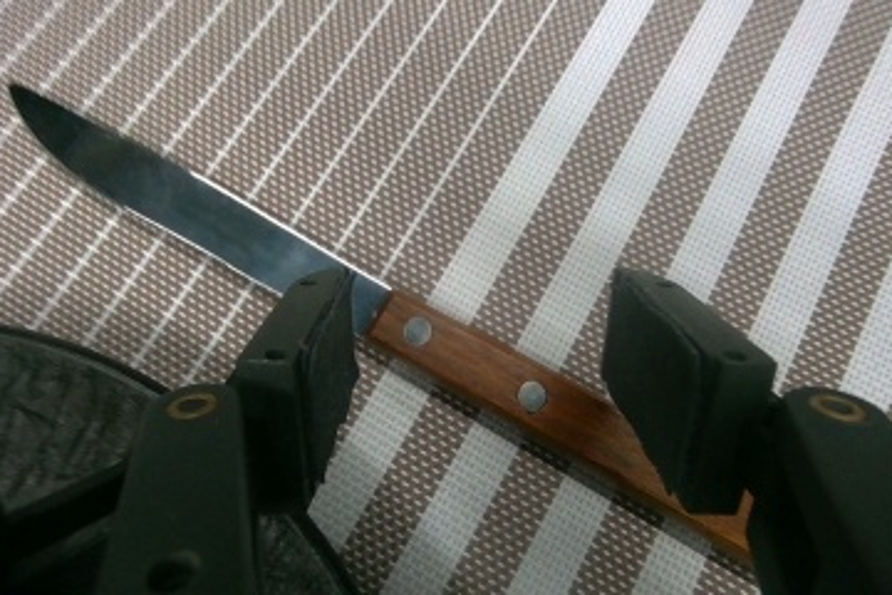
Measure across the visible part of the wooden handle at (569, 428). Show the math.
Real span ≈ 1.4 cm
Edge pixels: (557, 450), (591, 392)
Span in pixels = √((591 − 557)² + (450 − 392)²) = 67 px
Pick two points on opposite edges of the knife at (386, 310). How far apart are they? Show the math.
Real span ≈ 1.3 cm
Edge pixels: (369, 342), (398, 290)
Span in pixels = √((398 − 369)² + (342 − 290)²) = 60 px
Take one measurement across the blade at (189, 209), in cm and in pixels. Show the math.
Real span ≈ 1.4 cm
Edge pixels: (177, 231), (205, 181)
Span in pixels = √((205 − 177)² + (231 − 181)²) = 57 px
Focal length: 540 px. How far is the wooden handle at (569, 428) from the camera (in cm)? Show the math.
Depth = focal length × real span ÷ span in pixels = 540 × 1.4 ÷ 67 = 11.3 cm
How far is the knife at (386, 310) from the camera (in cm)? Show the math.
Depth = focal length × real span ÷ span in pixels = 540 × 1.3 ÷ 60 = 11.7 cm
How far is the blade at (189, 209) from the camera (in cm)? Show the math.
Depth = focal length × real span ÷ span in pixels = 540 × 1.4 ÷ 57 = 13.3 cm
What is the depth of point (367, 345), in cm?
12.1
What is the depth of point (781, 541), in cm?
6.2
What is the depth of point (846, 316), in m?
0.121
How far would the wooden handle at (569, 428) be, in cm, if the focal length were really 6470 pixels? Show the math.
Depth = focal length × real span ÷ span in pixels = 6470 × 1.4 ÷ 67 = 135.2 cm
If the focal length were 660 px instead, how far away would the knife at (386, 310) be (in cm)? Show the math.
Depth = focal length × real span ÷ span in pixels = 660 × 1.3 ÷ 60 = 14.3 cm
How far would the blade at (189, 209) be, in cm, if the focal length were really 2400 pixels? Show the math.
Depth = focal length × real span ÷ span in pixels = 2400 × 1.4 ÷ 57 = 58.9 cm
